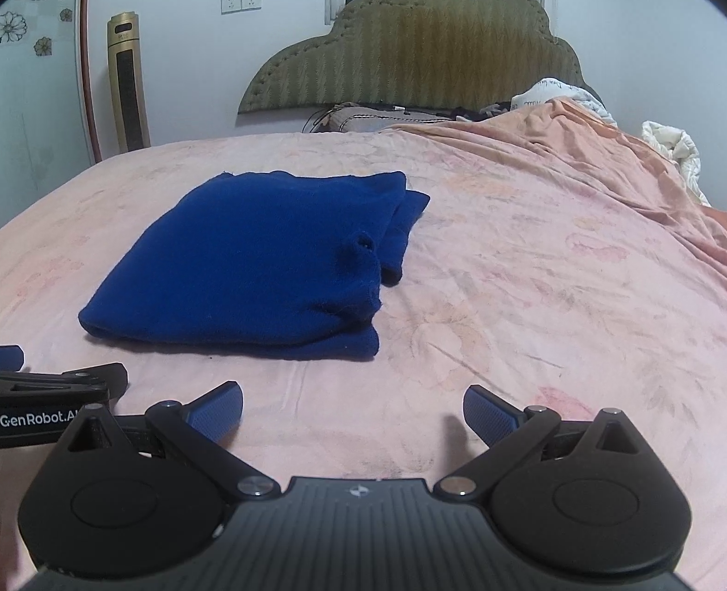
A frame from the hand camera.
Tell me the distance between the rumpled peach cover at (569, 147) and the point at (407, 25).
106.9 cm
Quick one: depth of the point at (414, 89)?
135.9 cm
Report the depth value at the point at (327, 81).
127.1 cm
What distance is the rumpled peach cover at (569, 147) from the camera at?
58.9 cm
Please estimate how far the point at (357, 36) lies from the point at (236, 126).
66.1 cm
What is the range offset of the point at (236, 126) behind the point at (213, 463)?
126.3 cm
What's the distance to the point at (182, 424) from the camera position?
7.5 cm
